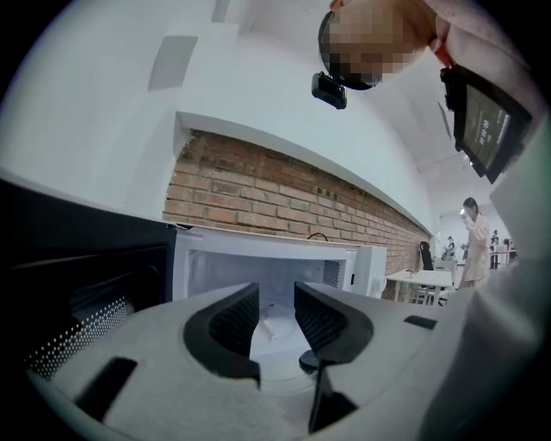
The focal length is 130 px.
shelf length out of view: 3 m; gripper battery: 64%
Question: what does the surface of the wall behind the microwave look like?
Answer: it has rows of reddish-brown bricks with lighter mortar lines between them.

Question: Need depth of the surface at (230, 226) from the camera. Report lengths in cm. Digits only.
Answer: 50.2

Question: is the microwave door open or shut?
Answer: wide open

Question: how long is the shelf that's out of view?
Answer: 3 m

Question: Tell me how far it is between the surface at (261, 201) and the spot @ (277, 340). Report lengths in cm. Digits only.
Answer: 49.4

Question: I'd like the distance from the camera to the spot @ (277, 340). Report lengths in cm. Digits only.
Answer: 20.3

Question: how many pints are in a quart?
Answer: 2 pints

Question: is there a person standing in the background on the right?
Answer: yes, someone in light clothing is standing over there.

